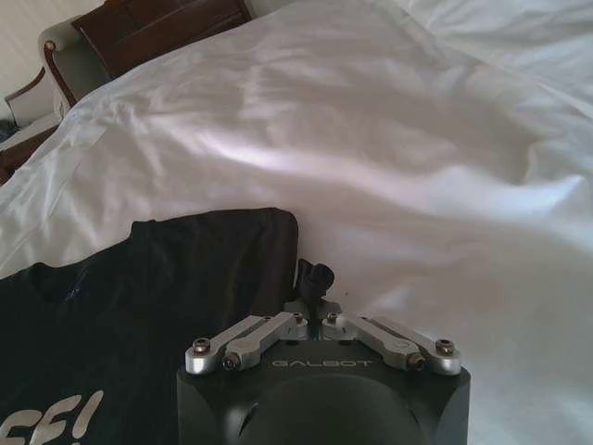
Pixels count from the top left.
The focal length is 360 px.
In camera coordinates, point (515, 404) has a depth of 6.8 inches.
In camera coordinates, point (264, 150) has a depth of 17.7 inches.
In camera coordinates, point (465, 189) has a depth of 11.0 inches.
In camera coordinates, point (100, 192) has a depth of 23.3 inches.
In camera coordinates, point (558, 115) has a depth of 11.7 inches.
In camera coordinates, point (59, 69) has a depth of 96.0 inches.
